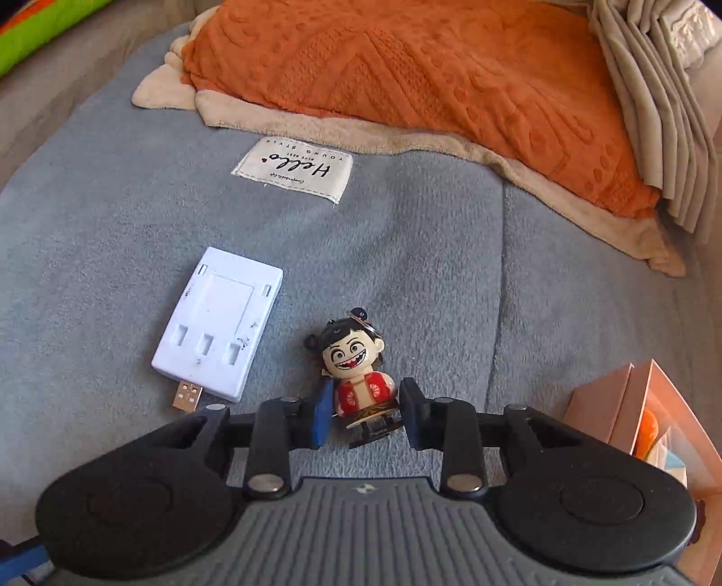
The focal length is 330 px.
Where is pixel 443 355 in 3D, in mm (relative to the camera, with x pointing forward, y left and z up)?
(191, -45, -30)

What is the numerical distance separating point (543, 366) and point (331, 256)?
155mm

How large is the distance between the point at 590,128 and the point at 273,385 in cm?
37.2

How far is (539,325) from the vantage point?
0.211 metres

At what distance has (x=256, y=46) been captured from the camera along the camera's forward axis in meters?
0.255

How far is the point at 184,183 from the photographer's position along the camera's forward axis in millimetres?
221

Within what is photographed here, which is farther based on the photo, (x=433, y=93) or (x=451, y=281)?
(x=433, y=93)

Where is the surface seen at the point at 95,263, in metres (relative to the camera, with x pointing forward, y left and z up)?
(0.172, 0.180, 0.027)

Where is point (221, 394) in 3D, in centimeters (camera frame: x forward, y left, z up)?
(14.8, 6.9, -4.3)

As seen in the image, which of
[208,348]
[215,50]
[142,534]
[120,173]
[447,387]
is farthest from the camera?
[215,50]

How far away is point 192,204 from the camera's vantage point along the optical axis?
21.2 cm

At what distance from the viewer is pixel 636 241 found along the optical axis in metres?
0.283

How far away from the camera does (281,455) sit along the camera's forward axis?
0.066 m

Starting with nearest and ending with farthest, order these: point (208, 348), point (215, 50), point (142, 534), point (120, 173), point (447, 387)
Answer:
point (142, 534) → point (208, 348) → point (447, 387) → point (120, 173) → point (215, 50)

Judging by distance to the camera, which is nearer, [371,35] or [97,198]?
[97,198]

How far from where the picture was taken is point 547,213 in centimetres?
27.0

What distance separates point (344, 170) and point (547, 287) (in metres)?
0.184

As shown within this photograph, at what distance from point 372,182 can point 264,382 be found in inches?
6.87

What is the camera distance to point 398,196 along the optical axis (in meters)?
0.252

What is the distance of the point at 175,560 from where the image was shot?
0.033 m

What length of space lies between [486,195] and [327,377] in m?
0.200

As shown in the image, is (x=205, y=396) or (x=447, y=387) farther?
(x=447, y=387)

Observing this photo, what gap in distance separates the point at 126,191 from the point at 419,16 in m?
0.377
